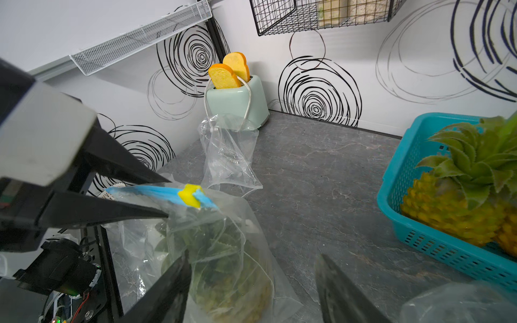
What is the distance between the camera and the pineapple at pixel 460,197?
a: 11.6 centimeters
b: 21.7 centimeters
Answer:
b
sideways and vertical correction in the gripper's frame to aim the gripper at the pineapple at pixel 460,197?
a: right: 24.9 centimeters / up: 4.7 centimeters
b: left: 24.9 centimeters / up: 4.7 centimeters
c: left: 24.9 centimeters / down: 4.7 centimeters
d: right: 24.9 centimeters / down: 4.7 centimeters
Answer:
d
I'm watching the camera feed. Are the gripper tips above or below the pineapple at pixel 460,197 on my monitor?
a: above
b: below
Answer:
b
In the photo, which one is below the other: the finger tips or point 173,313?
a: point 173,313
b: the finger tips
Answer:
a
